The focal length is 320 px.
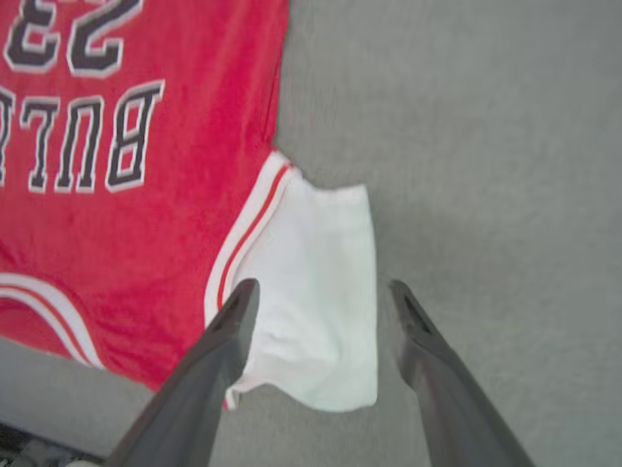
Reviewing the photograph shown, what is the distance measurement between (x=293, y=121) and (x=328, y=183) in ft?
0.146

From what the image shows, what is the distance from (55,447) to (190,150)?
213mm

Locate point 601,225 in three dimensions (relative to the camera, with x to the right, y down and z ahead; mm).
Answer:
(171, -5, 181)

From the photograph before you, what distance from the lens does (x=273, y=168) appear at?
18.5 cm

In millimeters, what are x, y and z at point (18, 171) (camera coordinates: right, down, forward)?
(-196, -42, 209)

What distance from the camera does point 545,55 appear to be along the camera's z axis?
19.4cm

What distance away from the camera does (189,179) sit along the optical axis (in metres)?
0.196

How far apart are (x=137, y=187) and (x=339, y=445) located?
20.0 cm

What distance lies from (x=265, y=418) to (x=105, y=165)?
0.615ft

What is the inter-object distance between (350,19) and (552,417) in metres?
0.266

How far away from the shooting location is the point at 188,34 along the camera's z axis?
0.202 metres

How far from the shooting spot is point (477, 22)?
0.649ft

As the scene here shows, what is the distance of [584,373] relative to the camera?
0.173m

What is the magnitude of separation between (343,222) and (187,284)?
0.333 feet

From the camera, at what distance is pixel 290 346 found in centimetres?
18.1

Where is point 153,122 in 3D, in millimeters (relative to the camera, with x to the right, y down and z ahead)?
(-99, -69, 200)

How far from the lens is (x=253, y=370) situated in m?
0.186

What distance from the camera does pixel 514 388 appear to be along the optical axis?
17.6 cm
